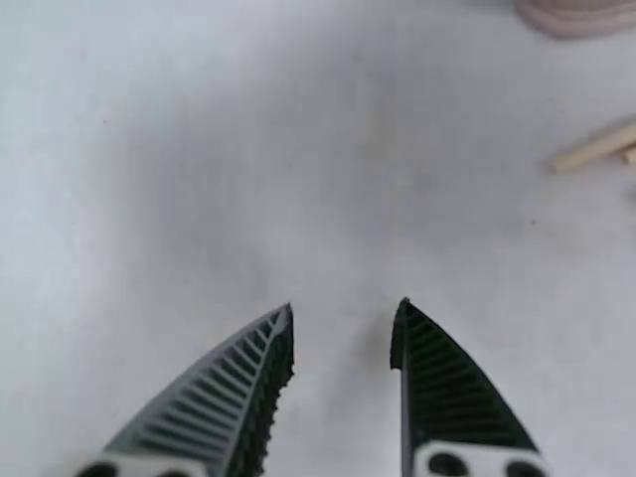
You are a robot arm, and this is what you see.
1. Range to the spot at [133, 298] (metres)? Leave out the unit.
0.200
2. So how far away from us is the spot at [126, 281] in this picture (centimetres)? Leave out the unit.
20.2
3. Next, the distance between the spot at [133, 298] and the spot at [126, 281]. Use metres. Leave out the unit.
0.008
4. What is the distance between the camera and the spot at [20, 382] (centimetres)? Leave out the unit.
21.8
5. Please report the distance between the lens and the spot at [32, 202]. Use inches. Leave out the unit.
8.8
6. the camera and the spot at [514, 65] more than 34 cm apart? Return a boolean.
false
